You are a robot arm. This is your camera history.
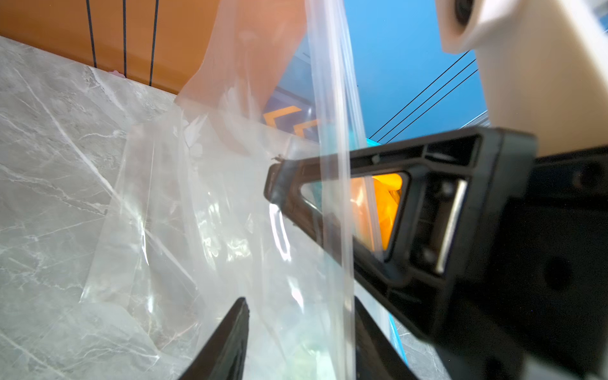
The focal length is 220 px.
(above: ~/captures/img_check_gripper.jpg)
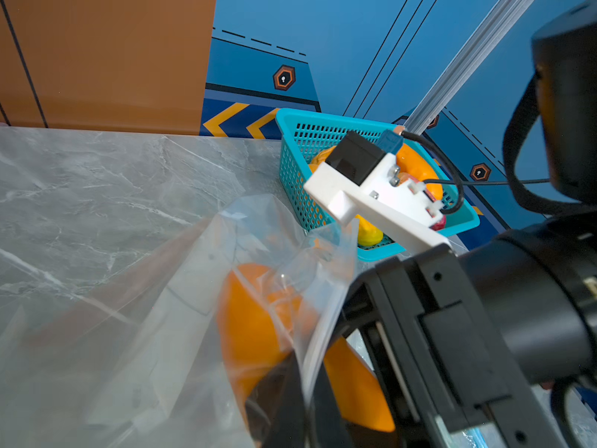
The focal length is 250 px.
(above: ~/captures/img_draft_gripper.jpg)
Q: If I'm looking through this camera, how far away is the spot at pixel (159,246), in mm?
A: 309
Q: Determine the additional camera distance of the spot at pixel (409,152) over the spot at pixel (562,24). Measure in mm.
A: 419
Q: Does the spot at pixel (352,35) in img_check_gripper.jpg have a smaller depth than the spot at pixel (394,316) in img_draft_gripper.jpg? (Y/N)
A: N
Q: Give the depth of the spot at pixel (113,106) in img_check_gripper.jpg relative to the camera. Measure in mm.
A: 299
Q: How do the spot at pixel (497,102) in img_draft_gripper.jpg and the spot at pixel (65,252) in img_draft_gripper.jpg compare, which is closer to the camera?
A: spot at pixel (65,252) in img_draft_gripper.jpg
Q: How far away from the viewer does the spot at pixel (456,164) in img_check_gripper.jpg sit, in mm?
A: 67
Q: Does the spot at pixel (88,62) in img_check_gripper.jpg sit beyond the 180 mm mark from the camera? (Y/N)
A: Y
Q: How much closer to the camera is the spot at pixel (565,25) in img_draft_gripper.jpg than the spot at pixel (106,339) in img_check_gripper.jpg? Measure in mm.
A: 125
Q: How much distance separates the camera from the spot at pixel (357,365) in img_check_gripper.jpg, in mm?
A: 79
